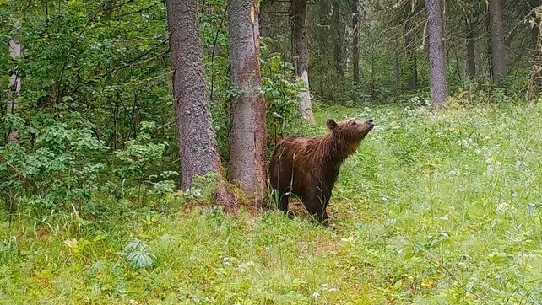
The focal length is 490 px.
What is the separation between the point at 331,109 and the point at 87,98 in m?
14.7

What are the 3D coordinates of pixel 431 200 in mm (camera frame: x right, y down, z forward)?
(1959, 592, 6010)

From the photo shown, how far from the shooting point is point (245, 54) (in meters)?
6.96

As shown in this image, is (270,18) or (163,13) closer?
(163,13)

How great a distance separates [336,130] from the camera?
6.65 metres

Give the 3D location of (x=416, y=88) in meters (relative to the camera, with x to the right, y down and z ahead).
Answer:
(7.99, -3.50, 27.05)

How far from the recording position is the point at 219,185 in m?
6.28

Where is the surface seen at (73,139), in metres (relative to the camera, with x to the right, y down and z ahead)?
(-2.34, -0.15, 5.69)

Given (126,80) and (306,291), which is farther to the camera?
(126,80)

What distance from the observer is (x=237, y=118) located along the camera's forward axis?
22.9 feet

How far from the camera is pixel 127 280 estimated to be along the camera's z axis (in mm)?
4424

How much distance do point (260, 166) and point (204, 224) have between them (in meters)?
1.64

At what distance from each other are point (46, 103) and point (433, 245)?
19.1ft

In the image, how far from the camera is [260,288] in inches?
164

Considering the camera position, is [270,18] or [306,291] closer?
[306,291]

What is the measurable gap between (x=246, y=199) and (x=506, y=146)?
173 inches

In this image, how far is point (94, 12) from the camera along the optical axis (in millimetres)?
7554

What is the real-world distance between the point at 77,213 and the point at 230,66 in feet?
10.1

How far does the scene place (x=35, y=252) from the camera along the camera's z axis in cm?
477

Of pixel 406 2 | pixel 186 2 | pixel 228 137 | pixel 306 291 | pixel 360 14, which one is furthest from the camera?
pixel 360 14

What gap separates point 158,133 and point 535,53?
1718 cm

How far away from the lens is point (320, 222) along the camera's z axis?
640 cm

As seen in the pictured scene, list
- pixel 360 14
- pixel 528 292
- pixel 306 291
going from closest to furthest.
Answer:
pixel 528 292 < pixel 306 291 < pixel 360 14
